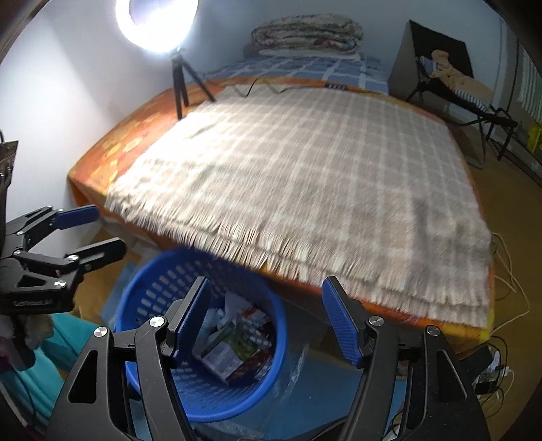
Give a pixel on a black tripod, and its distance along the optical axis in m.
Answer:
(180,85), 0.418 m

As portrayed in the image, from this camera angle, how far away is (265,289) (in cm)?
24.9

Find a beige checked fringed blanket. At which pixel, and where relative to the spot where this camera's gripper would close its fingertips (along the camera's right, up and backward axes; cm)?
(305, 176), offset (5.0, 10.1, -14.0)

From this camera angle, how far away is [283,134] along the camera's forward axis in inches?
13.35

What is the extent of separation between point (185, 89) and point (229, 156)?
368mm

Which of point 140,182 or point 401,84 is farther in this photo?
point 401,84

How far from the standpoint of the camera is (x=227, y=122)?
39.4 centimetres

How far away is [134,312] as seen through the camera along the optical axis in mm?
262

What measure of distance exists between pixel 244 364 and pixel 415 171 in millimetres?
465

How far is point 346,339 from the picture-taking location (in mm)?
72

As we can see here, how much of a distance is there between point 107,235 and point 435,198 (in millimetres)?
1021

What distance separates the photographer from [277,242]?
222mm

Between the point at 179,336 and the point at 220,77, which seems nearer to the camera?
the point at 179,336

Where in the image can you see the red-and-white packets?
(251, 322)

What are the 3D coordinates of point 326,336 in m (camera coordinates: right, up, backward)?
(0.133, -0.246, -0.406)

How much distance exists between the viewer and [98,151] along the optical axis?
515 mm

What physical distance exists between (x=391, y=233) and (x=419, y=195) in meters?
0.091

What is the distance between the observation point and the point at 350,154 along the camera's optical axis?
0.294 metres

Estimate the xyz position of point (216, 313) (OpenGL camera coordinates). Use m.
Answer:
(-0.114, -0.199, -0.434)

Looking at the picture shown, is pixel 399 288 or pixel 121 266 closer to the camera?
pixel 399 288

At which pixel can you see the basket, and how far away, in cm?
(163, 282), 31.1 cm

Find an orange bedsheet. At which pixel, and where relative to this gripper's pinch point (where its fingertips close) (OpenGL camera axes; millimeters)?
(112,146), offset (-493, 288, -365)
